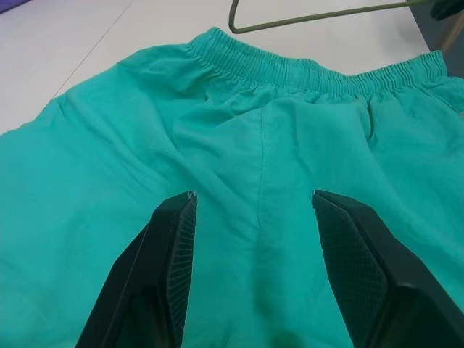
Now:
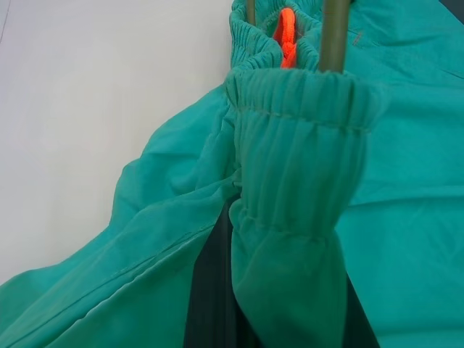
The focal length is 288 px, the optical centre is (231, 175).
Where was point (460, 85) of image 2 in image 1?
out of view
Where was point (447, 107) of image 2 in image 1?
out of view
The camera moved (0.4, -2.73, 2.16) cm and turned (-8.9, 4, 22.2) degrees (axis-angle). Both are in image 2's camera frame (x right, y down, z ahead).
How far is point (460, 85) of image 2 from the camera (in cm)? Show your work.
Match in image 1: out of view, so can't triangulate
Depth ≈ 17.4 cm
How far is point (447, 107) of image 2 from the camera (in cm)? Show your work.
Match in image 1: out of view, so can't triangulate
Depth ≈ 16.4 cm
